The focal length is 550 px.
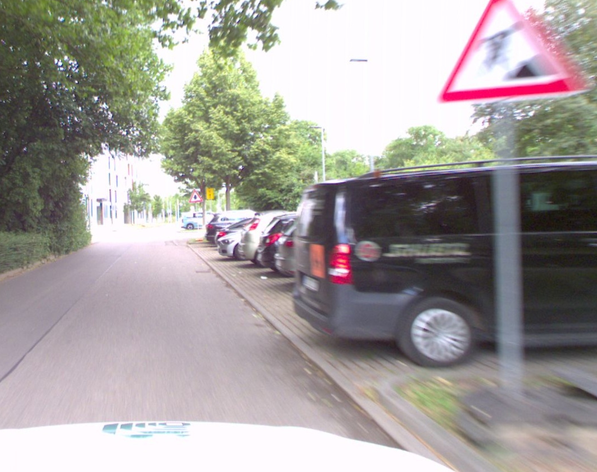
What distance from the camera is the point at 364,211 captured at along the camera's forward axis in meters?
5.68

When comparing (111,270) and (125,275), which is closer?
(125,275)

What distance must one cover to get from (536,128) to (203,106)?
50.4ft

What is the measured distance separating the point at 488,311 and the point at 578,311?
0.82 m

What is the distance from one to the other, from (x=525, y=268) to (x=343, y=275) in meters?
1.59

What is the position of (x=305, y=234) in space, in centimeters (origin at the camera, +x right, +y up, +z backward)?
(1, 2, -639)

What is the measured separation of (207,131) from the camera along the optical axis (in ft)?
96.2

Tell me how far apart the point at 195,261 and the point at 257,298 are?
27.8 feet

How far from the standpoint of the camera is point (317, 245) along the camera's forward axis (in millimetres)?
5878

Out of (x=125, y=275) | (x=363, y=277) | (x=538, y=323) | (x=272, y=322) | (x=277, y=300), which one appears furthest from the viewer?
(x=125, y=275)

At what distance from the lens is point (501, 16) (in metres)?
3.70

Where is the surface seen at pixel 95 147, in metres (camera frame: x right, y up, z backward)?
(-7.06, 3.03, -17.87)

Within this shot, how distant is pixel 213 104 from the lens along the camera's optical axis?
1231 inches

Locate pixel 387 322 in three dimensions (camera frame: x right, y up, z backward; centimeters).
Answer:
(74, -79, -565)

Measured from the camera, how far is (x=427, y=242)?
5701mm

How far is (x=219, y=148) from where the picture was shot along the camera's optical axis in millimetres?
28314

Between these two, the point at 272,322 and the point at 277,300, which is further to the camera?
the point at 277,300

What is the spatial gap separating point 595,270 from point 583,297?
26 centimetres

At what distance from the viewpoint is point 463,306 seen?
605 centimetres

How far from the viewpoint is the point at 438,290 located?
6018 mm

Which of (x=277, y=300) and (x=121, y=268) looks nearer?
(x=277, y=300)

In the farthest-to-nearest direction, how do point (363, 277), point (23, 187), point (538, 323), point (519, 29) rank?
point (23, 187) > point (538, 323) > point (363, 277) > point (519, 29)

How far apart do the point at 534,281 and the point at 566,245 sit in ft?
1.41
